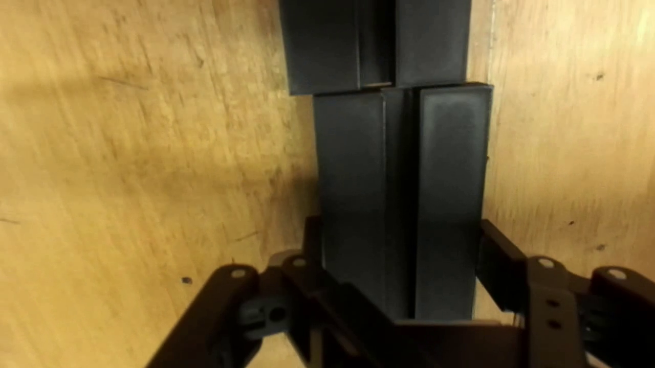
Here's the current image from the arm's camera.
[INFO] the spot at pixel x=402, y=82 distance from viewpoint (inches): 5.1
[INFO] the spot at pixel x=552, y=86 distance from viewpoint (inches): 5.9
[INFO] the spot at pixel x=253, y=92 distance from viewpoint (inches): 5.7
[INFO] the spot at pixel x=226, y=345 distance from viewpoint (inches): 3.6
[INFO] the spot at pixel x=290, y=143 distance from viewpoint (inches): 6.0
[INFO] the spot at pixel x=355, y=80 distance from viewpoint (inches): 5.0
